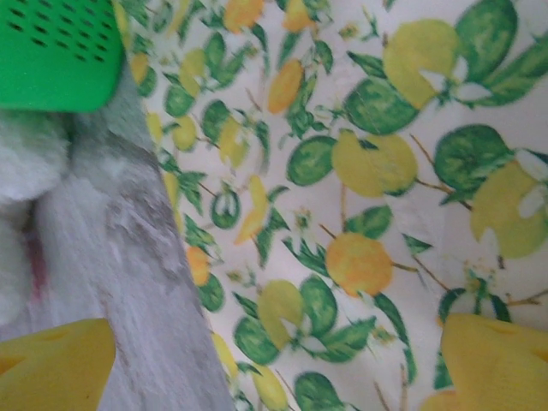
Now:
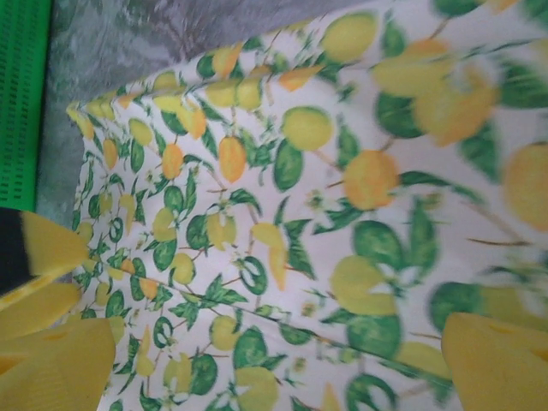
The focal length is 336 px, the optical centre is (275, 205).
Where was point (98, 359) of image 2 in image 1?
on the gripper
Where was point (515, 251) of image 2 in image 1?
out of view
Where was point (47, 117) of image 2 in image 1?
out of view
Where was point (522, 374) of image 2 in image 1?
on the gripper
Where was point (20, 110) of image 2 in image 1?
out of view
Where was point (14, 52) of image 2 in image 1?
out of view
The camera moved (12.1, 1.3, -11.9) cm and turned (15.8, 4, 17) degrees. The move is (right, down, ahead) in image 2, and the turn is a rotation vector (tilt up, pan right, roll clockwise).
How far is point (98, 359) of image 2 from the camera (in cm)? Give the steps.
In image 1: it moves with the camera, so can't triangulate
Depth ≈ 8.7 cm
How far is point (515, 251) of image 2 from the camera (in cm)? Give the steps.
In image 1: out of view, so can't triangulate
Depth ≈ 10.5 cm
